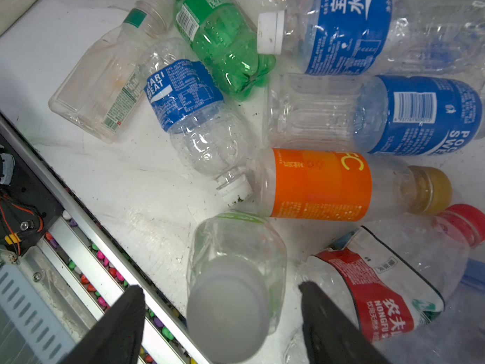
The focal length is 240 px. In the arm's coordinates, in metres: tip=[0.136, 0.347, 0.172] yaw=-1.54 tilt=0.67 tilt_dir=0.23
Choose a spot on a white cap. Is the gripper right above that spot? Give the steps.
White cap: at (231, 295)
Where the gripper would land: (217, 295)
Gap right in the image: about 0.006 m
Gap up in the image: about 0.003 m
Image right, in the arm's axes = (cos(yaw), sin(yaw)) = (cos(-1.54), sin(-1.54)) = (0.031, -1.000)
Image up, in the arm's axes = (-sin(yaw), cos(yaw)) = (1.000, 0.031)
Move = gap right * image right + gap up * image up = 0.006 * (0.031, -1.000) + 0.003 * (1.000, 0.031) = (0.003, -0.006) m
Goal = tip + move = (0.136, 0.347) + (0.003, -0.006) = (0.139, 0.341) m
Distance to move = sqrt(0.003^2 + (-0.006)^2) = 0.007 m
Lined up (within 0.02 m)? 0.007 < 0.02, so yes
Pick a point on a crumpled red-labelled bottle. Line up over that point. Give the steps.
Crumpled red-labelled bottle: at (389, 284)
Where the gripper would land: (217, 295)
Gap right in the image: about 0.119 m
Gap up in the image: about -0.023 m, after correcting for the viewing angle (in raw pixels, the point is above the landing spot)
Image right, in the arm's axes = (cos(yaw), sin(yaw)) = (cos(-1.54), sin(-1.54)) = (0.031, -1.000)
Image up, in the arm's axes = (-sin(yaw), cos(yaw)) = (1.000, 0.031)
Move = gap right * image right + gap up * image up = 0.119 * (0.031, -1.000) + (-0.023) * (1.000, 0.031) = (-0.019, -0.120) m
Goal = tip + move = (0.136, 0.347) + (-0.019, -0.120) = (0.117, 0.227) m
Distance to move = sqrt((-0.019)^2 + (-0.120)^2) = 0.121 m
Lined up already (within 0.02 m)? 0.121 >= 0.02, so no
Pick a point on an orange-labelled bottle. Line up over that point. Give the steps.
Orange-labelled bottle: at (321, 184)
Where the gripper would land: (217, 295)
Gap right in the image: about 0.069 m
Gap up in the image: about 0.050 m
Image right, in the arm's axes = (cos(yaw), sin(yaw)) = (cos(-1.54), sin(-1.54)) = (0.031, -1.000)
Image up, in the arm's axes = (-sin(yaw), cos(yaw)) = (1.000, 0.031)
Move = gap right * image right + gap up * image up = 0.069 * (0.031, -1.000) + 0.050 * (1.000, 0.031) = (0.052, -0.067) m
Goal = tip + move = (0.136, 0.347) + (0.052, -0.067) = (0.188, 0.280) m
Distance to move = sqrt(0.052^2 + (-0.067)^2) = 0.085 m
Lined up already (within 0.02 m)? 0.085 >= 0.02, so no
